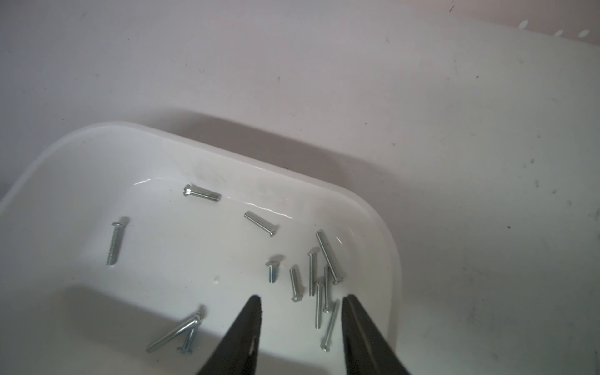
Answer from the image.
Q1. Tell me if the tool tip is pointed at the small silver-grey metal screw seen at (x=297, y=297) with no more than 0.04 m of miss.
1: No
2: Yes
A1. 1

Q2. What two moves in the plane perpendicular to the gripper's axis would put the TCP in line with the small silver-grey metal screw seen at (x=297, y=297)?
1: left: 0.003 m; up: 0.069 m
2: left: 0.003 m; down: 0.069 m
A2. 2

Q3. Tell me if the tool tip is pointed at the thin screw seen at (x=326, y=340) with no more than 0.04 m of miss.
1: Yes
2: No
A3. 2

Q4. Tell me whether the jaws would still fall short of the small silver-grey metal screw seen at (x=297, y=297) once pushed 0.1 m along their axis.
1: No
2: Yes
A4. 1

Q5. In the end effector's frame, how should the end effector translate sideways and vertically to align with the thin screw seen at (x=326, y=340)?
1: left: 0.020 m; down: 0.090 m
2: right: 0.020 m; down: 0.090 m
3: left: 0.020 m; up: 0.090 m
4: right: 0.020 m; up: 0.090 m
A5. 2

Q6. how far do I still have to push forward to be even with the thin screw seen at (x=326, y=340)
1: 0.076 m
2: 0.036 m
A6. 2

